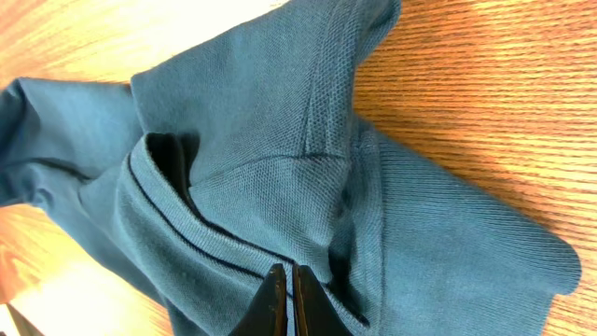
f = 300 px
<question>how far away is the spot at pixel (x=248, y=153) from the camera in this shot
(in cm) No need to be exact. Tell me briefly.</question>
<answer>I'd say 12 cm.</answer>
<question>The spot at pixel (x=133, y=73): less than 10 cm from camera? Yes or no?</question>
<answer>No</answer>
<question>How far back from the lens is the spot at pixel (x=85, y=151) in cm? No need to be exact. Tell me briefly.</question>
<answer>The spot at pixel (x=85, y=151) sits about 26 cm away.</answer>
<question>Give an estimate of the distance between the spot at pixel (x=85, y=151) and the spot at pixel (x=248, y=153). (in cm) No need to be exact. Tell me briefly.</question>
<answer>approx 22 cm</answer>
